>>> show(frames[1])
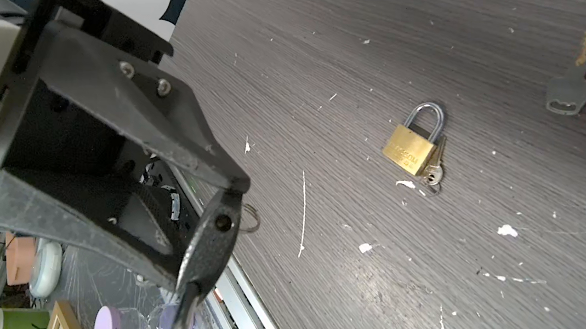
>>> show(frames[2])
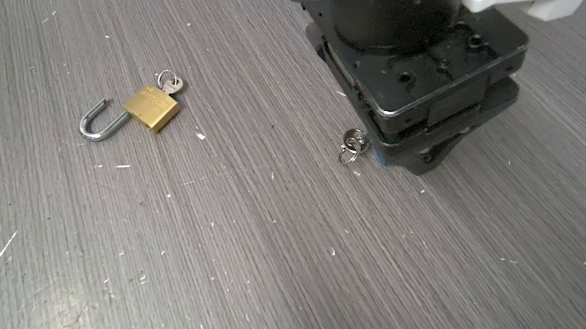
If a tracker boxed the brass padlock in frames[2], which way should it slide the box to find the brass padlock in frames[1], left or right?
right
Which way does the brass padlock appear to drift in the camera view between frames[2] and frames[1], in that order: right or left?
right
